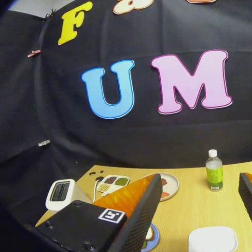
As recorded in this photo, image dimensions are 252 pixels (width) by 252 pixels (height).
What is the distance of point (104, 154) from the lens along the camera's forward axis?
1.047 metres

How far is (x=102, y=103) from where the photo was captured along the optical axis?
35.47 inches

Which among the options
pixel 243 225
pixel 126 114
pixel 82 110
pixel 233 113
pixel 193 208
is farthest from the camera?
pixel 82 110

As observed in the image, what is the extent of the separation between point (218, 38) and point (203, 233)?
0.920 metres

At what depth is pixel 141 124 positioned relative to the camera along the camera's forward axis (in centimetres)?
84.0

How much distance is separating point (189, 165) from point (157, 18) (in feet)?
3.077

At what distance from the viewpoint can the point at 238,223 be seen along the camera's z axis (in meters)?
0.323

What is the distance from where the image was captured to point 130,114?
849 mm

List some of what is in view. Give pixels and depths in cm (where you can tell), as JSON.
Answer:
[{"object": "wooden table", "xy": [197, 205], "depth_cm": 49.0}, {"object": "blue plate", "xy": [156, 241]}, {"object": "white rounded dish", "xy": [212, 241]}, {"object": "sectioned white tray", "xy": [113, 184], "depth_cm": 77.6}, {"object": "white toaster", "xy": [60, 193]}]

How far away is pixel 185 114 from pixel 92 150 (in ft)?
2.264

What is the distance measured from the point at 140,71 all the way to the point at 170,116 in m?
0.299

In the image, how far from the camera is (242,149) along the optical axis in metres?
0.659

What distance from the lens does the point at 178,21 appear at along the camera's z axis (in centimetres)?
60.1

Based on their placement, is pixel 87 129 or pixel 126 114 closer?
pixel 126 114

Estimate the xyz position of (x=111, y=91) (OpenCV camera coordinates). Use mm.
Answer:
(-87, -209, 854)

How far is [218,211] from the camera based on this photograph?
0.415 metres

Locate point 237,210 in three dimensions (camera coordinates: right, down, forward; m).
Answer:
(0.332, 0.357, 0.377)
